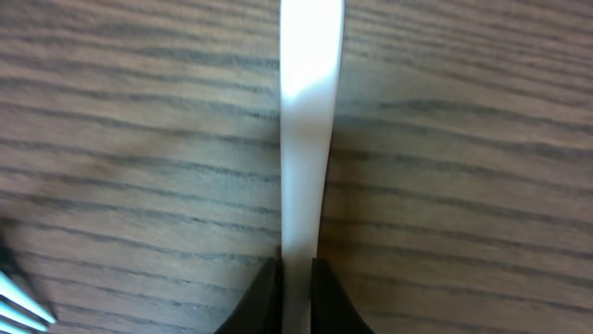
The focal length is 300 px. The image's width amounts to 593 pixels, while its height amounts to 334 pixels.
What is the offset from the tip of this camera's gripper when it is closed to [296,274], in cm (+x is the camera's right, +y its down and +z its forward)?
(0.1, 0.1, 0.5)

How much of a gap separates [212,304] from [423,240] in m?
0.076

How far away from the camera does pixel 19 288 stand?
3.95 inches

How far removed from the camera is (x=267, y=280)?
0.248 feet

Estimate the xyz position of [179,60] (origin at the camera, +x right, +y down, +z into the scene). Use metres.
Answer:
(-0.038, -0.035, 0.099)

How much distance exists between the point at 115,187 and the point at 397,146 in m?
0.096

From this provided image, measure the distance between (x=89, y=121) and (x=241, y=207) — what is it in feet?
0.194

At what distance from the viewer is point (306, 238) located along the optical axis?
0.100 metres

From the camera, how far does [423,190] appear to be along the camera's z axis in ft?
0.328

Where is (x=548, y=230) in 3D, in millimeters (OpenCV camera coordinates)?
(85, 22, 100)

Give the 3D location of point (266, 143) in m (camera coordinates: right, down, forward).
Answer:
(-0.009, -0.007, 0.100)

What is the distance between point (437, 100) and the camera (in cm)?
9.8

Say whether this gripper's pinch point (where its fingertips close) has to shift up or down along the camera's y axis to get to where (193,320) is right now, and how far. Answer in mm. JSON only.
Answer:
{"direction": "down", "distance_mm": 19}

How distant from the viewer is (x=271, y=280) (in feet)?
0.248

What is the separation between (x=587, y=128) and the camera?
0.097m

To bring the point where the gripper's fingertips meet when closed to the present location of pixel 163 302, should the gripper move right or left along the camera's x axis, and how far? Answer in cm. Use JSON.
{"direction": "left", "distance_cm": 4.5}

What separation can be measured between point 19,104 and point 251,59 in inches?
3.15

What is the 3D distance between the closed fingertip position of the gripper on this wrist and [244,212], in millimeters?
26

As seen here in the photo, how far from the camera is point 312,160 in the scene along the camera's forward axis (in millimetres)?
98

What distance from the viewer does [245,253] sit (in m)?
0.102

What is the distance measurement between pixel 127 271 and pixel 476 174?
4.86 inches
